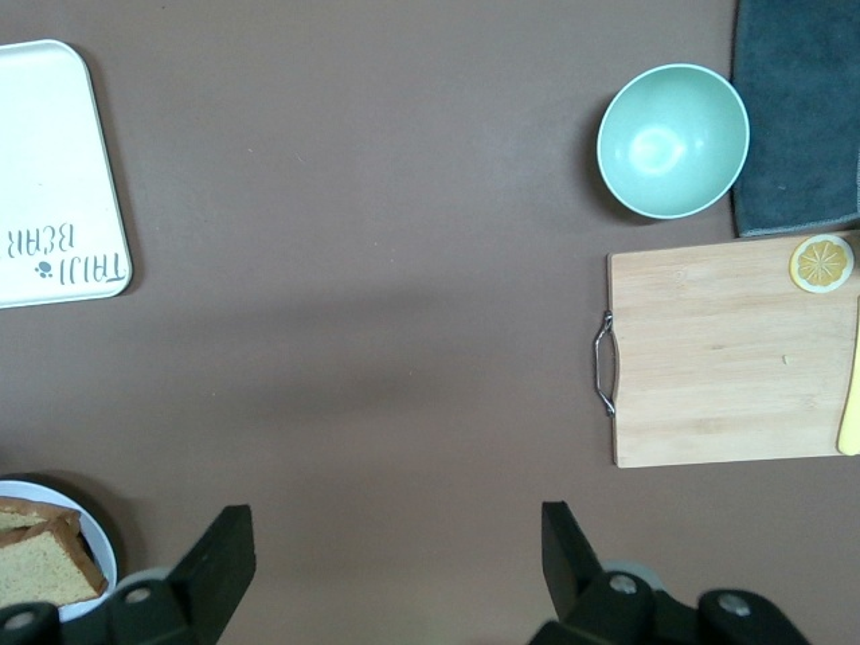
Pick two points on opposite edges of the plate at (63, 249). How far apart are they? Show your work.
Real size: about 27.0 cm
Opposite edges: (65, 45), (65, 300)
Apparent size = 300 - 45 = 255 px
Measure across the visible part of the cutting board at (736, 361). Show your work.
Real size: about 23.5 cm
Opposite edges: (730, 243), (742, 460)
Apparent size = sqrt((742 - 730)^2 + (460 - 243)^2) = 217 px
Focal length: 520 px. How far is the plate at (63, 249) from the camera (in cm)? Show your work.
Depth = focal length * real size / apparent size = 520 * 27.0 / 255 = 55.1 cm
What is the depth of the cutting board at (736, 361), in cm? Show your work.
Depth = focal length * real size / apparent size = 520 * 23.5 / 217 = 56.3 cm
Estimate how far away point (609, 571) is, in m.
0.110
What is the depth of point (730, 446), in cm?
55.7
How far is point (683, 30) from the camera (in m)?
0.493
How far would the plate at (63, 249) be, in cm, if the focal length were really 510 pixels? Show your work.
Depth = focal length * real size / apparent size = 510 * 27.0 / 255 = 54.0 cm
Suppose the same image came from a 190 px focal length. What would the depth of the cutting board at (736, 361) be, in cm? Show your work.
Depth = focal length * real size / apparent size = 190 * 23.5 / 217 = 20.6 cm
